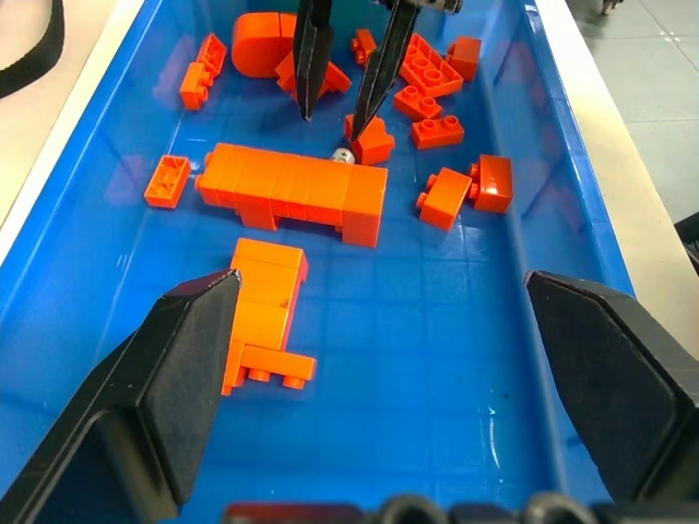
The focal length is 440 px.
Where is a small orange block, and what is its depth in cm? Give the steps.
Position in the image: (164, 191)
Edge pixels: (153, 175), (183, 188)
Span in the image = √((183 − 153)² + (188 − 175)²) = 33 px
Real span ≈ 1.8 cm
Distance = focal length × real span ÷ span in the image = 440 × 1.8 ÷ 33 = 24.0 cm
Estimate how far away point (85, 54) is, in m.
0.307
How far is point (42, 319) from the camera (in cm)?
16.1
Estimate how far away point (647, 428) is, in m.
0.063
